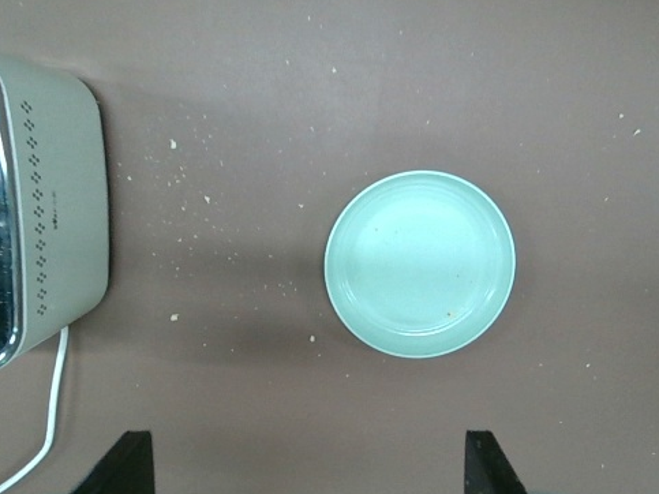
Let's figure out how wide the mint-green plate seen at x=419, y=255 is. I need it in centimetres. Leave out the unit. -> 19.8
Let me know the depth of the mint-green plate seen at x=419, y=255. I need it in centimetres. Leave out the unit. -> 56.3
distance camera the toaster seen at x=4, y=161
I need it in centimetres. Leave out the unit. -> 36.7
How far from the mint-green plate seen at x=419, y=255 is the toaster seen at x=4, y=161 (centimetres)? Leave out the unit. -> 38.0
